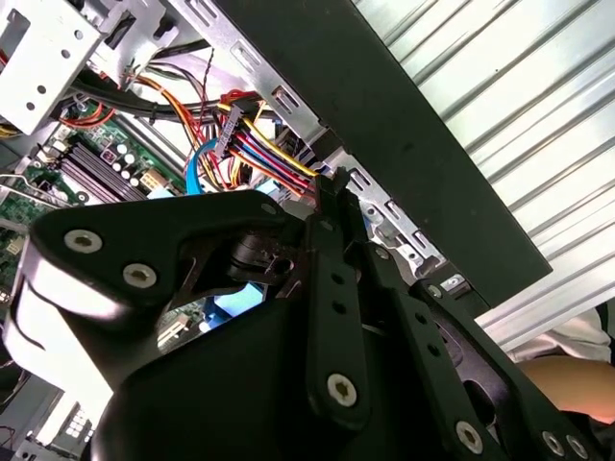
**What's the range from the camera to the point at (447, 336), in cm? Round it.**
11 centimetres

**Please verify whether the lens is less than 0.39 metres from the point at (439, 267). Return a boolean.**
true

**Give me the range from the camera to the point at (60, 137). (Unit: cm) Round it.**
31 centimetres

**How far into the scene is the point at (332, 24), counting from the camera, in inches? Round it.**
5 inches

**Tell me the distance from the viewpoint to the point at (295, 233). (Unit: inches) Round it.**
5 inches

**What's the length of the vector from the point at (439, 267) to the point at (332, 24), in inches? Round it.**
5 inches

